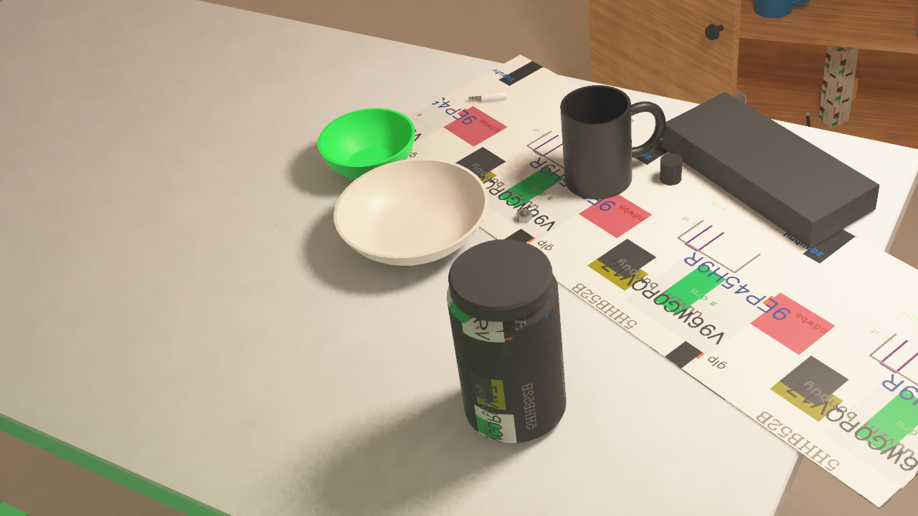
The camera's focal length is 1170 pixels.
the bowl seen at (366, 140) camera depth ... 1.219 m.
the box seen at (770, 168) range from camera ... 1.080 m.
the cap seen at (670, 169) distance to camera ... 1.112 m.
measured distance the box seen at (770, 168) to the cap seen at (670, 169) ... 0.092 m.
more distant of pixel (716, 342) / the nut seen at (525, 213) ... The nut seen at (525, 213).
pixel (346, 232) camera distance ... 1.087 m.
measured depth of pixel (619, 139) ... 1.081 m.
pixel (816, 122) z distance from camera ... 2.501 m.
